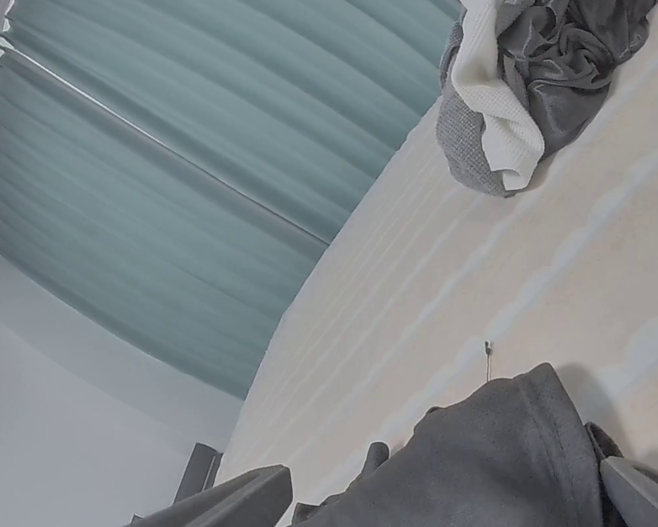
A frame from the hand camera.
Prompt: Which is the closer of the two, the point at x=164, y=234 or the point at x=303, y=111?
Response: point at x=303, y=111

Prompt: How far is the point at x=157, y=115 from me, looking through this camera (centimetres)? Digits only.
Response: 166

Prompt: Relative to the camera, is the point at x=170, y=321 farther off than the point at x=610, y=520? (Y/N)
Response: Y

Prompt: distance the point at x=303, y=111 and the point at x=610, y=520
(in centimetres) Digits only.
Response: 166

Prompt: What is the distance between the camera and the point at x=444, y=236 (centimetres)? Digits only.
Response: 32

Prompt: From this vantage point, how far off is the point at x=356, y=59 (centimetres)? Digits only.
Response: 137

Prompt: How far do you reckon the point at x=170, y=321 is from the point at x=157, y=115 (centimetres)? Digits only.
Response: 130

